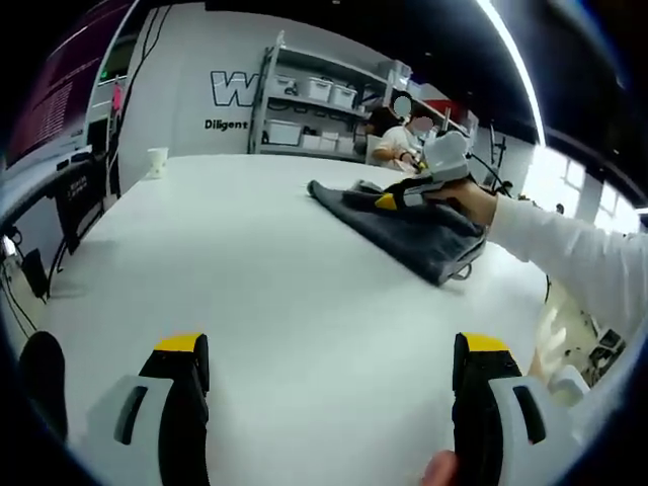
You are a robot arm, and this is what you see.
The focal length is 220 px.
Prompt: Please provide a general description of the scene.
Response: The photo shows a white tabletop with a dark grey cloth on it, and a person's hand holding a white and black gripper device over the cloth. A small cup stands toward the far left of the table, and two gripper jaws with yellow tips appear in the foreground. In the background there are people, a shelving unit with containers, and a wall bearing large lettering.

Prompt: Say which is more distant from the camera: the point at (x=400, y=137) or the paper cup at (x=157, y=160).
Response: The point at (x=400, y=137) is further.

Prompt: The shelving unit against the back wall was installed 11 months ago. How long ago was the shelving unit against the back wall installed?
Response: The shelving unit was installed 11 months ago.

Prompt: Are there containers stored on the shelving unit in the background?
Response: Yes, there are containers on the shelves in the background.

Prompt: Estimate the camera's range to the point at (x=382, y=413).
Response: It's roughly 10.1 centimetres from the lens.

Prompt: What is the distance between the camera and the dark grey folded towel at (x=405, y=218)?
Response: I'd estimate 38.4 centimetres.

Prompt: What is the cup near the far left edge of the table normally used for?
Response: It is normally used for holding a beverage to drink.

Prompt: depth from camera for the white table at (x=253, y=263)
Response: I'd estimate 21.9 centimetres.

